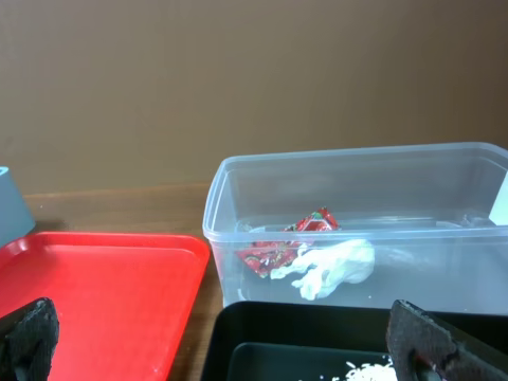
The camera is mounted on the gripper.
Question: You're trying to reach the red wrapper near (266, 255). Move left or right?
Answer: Right.

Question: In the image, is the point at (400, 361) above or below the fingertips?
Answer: Below.

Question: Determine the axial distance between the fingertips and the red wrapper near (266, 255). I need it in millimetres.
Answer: 164 mm.

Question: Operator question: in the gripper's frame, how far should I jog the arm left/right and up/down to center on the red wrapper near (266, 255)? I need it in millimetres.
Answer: Right 35 mm / down 96 mm.

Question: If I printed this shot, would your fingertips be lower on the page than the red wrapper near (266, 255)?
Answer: Yes.

